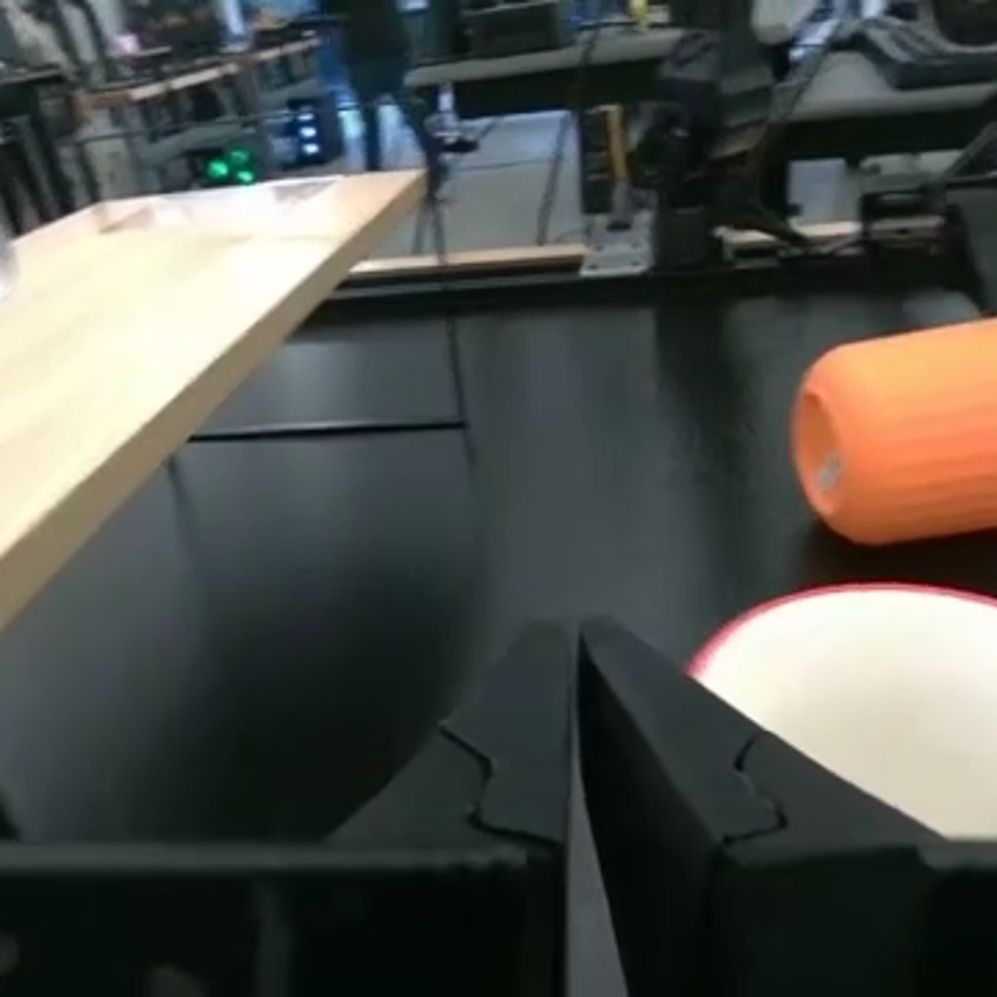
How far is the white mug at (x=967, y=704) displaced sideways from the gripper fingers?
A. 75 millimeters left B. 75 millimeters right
B. 75 millimeters right
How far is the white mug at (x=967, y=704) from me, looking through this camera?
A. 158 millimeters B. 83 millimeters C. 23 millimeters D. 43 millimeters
A. 158 millimeters
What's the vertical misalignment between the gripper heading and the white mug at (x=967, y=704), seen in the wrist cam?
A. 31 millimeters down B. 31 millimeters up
A. 31 millimeters down
